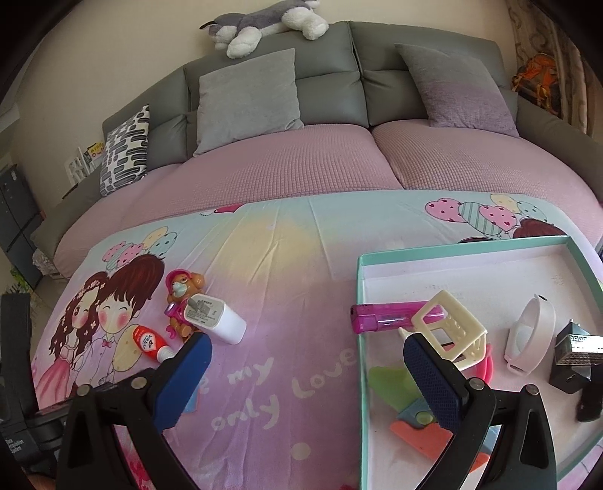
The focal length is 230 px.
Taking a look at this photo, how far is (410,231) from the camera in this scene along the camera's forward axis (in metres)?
0.244

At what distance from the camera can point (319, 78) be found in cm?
67.7

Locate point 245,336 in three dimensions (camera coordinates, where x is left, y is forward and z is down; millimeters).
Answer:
(55, 198, 64)

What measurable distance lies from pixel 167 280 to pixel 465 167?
53.0 cm

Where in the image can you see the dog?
(182,297)

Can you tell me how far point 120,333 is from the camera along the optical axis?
22.2 centimetres

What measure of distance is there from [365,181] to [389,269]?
0.790 ft

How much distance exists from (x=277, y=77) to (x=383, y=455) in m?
0.944

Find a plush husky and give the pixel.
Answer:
[263,25]

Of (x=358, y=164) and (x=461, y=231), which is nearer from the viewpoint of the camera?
(x=461, y=231)

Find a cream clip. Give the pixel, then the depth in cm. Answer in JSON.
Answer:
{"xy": [450, 326], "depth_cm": 11.8}

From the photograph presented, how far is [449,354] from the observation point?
0.106 meters

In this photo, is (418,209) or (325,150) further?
(325,150)

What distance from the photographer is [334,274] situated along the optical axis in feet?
0.737

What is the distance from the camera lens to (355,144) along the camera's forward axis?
1.660 ft

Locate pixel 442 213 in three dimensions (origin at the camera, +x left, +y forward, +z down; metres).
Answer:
(-0.175, 0.255, -0.068)

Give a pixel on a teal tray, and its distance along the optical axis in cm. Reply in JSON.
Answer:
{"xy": [361, 339], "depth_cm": 14.7}

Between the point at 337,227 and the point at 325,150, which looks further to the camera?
the point at 325,150

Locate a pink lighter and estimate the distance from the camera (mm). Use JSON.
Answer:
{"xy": [392, 319], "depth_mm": 146}

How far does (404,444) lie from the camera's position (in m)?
0.110

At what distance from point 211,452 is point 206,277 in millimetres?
190

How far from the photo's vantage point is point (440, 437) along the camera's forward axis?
0.088 metres
